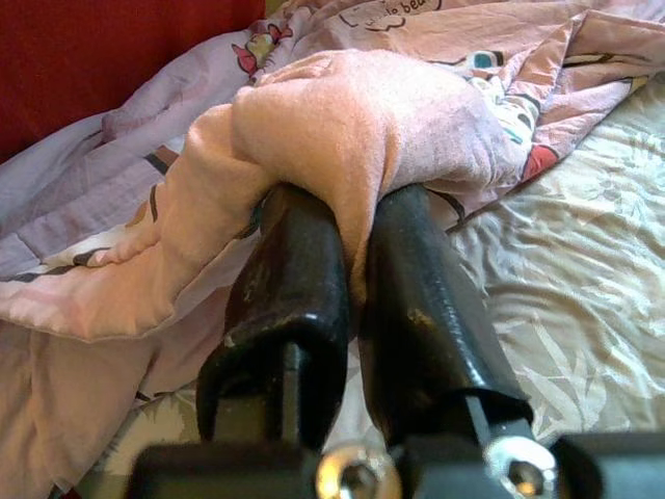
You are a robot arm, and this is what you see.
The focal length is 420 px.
Operator: What distance is point (414,160) from the camera at?
Robot: 7.2 cm.
Operator: closest to cam between point (22,148) and point (533,358)?
Robot: Point (533,358).
Operator: how far away is point (333,418) from the camera in this shot
Robot: 8.1 cm.
